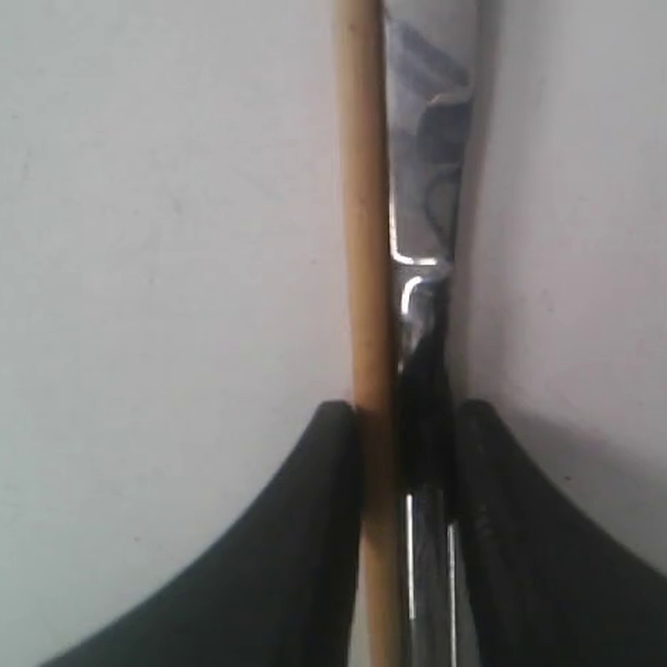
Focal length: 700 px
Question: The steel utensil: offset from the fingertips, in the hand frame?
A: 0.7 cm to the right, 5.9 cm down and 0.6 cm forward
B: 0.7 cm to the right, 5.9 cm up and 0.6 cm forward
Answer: B: 0.7 cm to the right, 5.9 cm up and 0.6 cm forward

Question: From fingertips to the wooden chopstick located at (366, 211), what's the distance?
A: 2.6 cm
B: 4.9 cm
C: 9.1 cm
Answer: B: 4.9 cm

